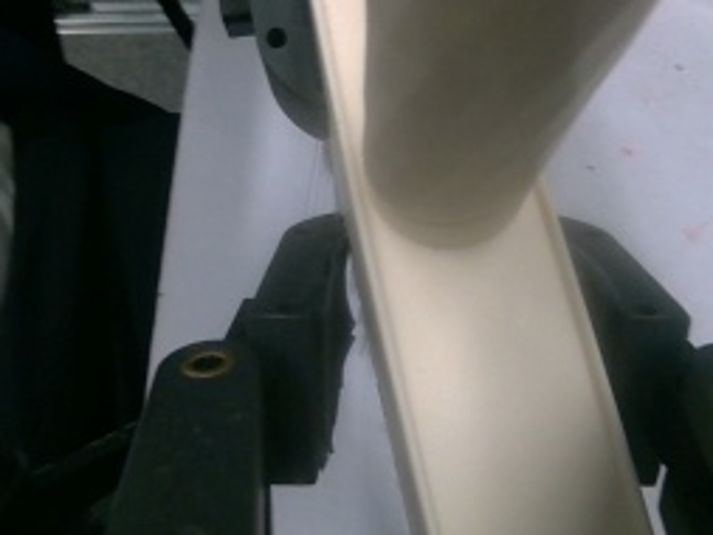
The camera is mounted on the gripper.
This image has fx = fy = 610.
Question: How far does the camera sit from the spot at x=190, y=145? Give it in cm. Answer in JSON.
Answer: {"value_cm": 24.9}

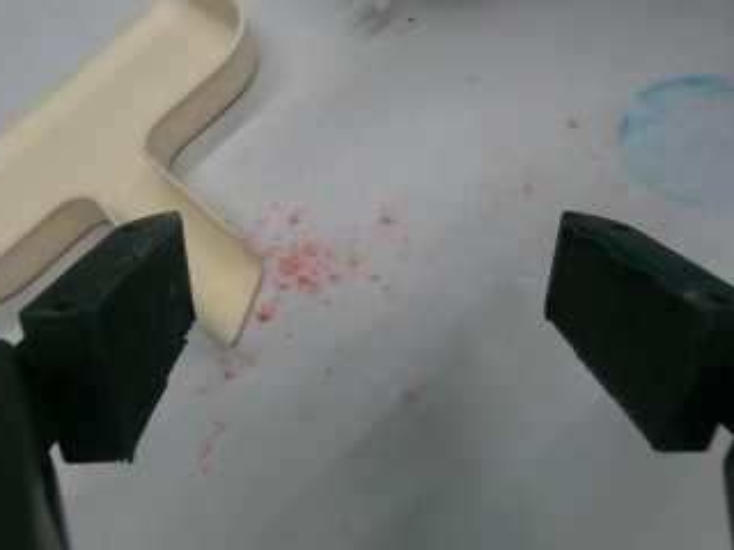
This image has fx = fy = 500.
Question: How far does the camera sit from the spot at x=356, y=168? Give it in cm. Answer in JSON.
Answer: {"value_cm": 17.8}

